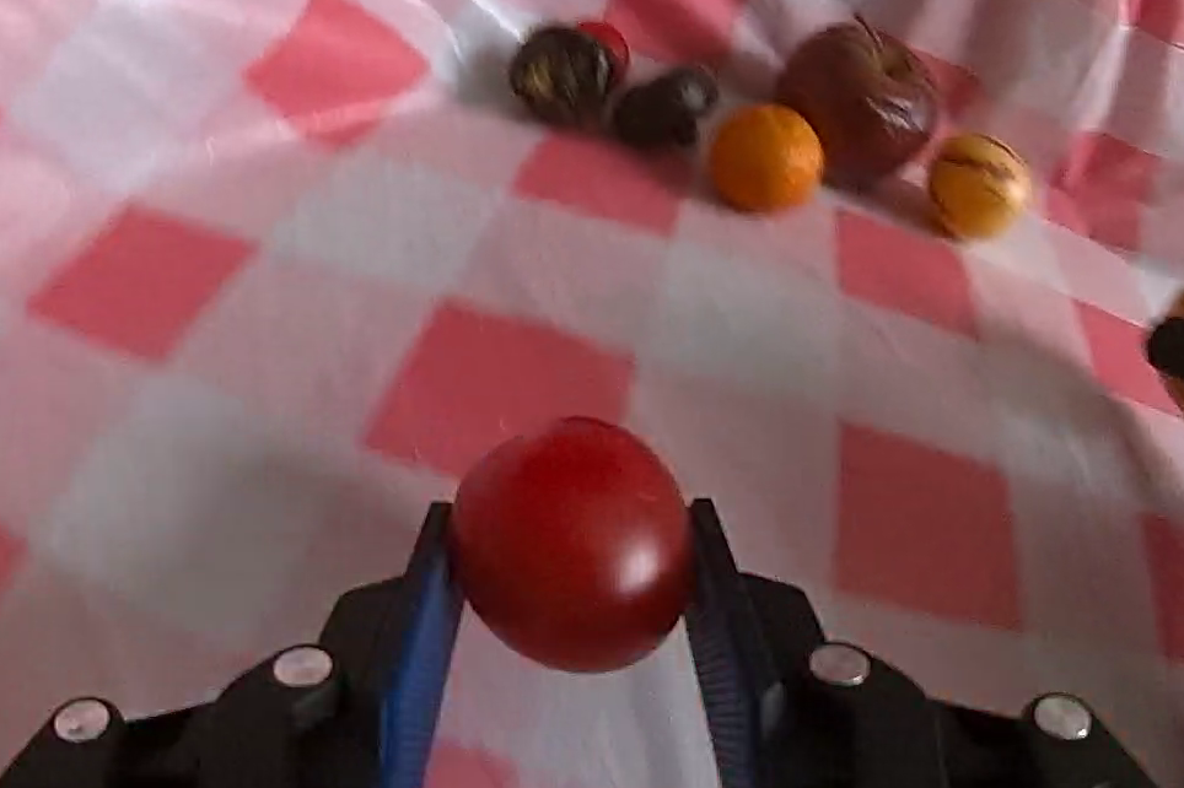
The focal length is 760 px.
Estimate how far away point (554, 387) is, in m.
0.190
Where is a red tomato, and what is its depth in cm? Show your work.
Position in the image: (568, 525)
Edges: (528, 435), (619, 666)
Apparent span = sqrt((619 - 528)**2 + (666 - 435)**2) = 248 px
Physical span ~ 3.7 cm
Distance = focal length * physical span / apparent span = 760 * 3.7 / 248 = 11.3 cm
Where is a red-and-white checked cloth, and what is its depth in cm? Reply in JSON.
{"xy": [84, 226], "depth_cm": 20.1}
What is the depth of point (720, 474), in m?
0.179
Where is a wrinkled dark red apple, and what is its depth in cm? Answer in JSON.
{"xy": [868, 98], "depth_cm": 24.9}
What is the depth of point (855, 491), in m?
0.181
